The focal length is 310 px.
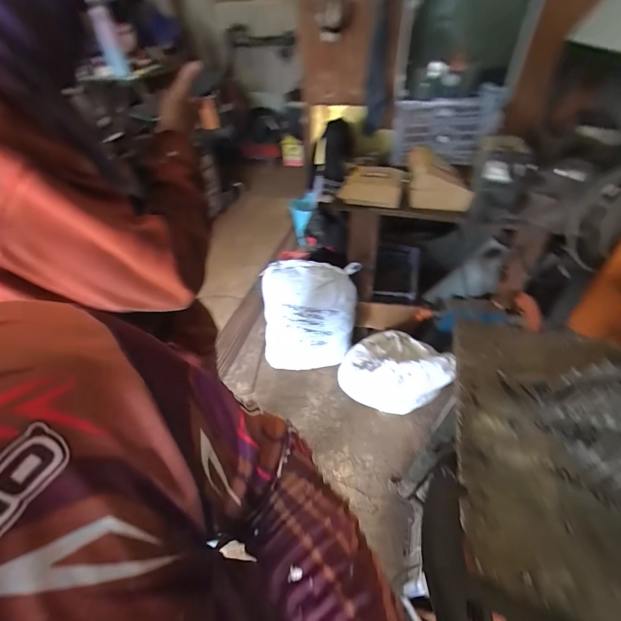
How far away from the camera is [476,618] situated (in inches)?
11.31

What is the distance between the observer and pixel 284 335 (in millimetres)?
1517

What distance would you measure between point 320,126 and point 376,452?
2.055 meters

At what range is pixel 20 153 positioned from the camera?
0.274 meters

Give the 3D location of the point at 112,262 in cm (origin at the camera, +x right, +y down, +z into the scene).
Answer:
(-22.9, -5.6, 35.9)

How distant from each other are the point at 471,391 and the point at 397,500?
870 millimetres

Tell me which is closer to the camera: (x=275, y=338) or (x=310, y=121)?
(x=275, y=338)

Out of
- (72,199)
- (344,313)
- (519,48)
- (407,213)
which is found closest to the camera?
(72,199)

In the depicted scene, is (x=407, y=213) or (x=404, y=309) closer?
(x=407, y=213)

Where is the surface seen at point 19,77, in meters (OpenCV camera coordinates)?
(-0.316, -0.252, 0.337)

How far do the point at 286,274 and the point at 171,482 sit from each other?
1305mm

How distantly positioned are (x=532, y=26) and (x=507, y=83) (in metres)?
0.308

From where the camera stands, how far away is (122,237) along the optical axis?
0.342 m

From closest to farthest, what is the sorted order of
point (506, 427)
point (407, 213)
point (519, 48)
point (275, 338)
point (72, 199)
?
1. point (72, 199)
2. point (506, 427)
3. point (407, 213)
4. point (275, 338)
5. point (519, 48)

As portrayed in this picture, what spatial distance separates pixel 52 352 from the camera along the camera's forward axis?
13.6 cm

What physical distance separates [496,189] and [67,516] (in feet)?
4.478

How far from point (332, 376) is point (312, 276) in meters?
0.524

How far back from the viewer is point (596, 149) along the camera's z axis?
1.548m

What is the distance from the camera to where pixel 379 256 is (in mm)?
1960

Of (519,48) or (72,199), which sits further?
(519,48)

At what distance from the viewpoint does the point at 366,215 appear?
1.288 meters

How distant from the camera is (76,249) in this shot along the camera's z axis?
33.7cm

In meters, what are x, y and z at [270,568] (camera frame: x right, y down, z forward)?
(-0.030, 0.195, 0.235)
